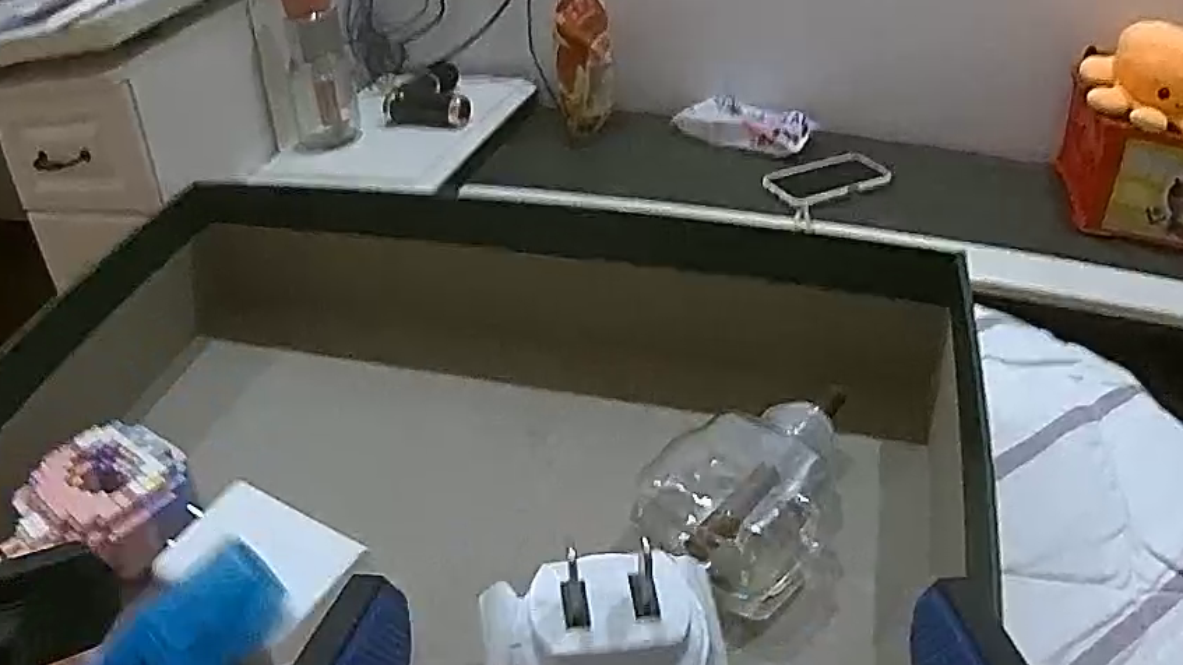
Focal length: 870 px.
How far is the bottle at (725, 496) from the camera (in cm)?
22.8
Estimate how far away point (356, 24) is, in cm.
120.7
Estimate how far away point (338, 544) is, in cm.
19.5
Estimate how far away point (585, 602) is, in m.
0.146
